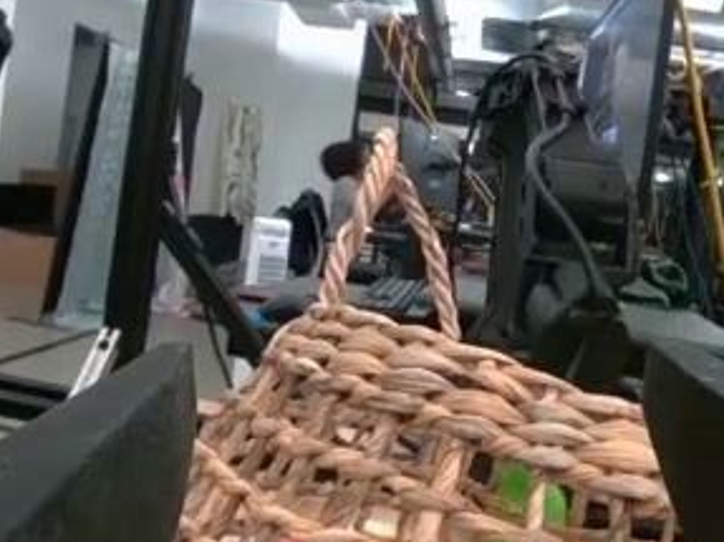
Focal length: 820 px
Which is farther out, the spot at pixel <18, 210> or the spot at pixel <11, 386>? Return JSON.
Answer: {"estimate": "spot at pixel <18, 210>"}
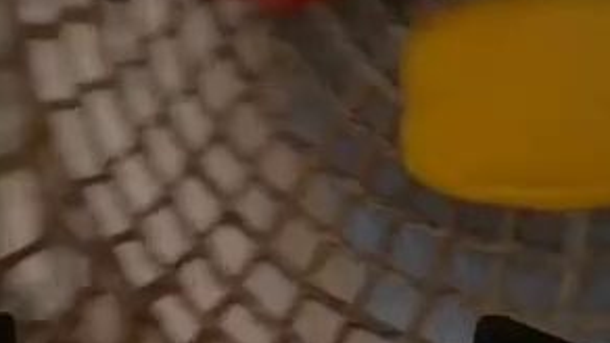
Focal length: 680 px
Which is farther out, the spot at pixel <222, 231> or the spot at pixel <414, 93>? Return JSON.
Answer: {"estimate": "spot at pixel <222, 231>"}
